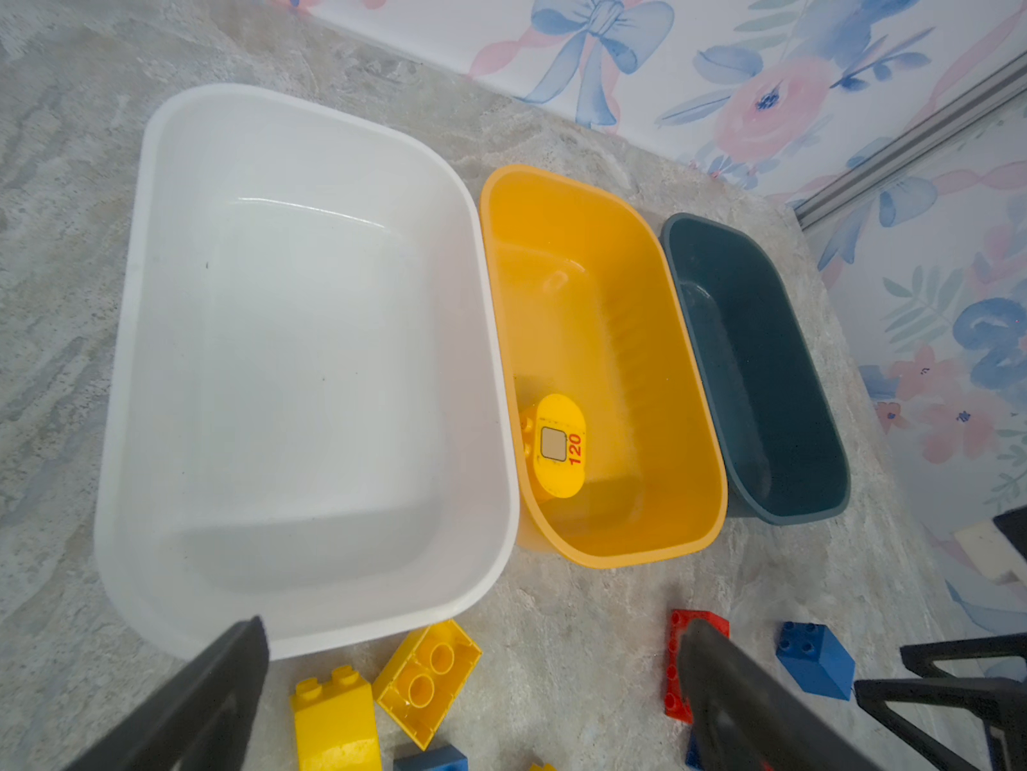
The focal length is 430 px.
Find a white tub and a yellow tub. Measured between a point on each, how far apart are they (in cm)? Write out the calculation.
White tub: at (308, 493), depth ≈ 22.9 cm
Yellow tub: at (594, 344), depth ≈ 36.3 cm
Offset in the image plane ≈ 20.9 cm
Depth offset = 36.3 − 22.9 = 13.4 cm
Total distance = √(offset in the image plane² + depth offset²) = √(20.9² + 13.4²) = 24.8 cm
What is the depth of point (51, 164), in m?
0.226
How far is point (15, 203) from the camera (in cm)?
21.4
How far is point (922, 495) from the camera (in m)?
0.585
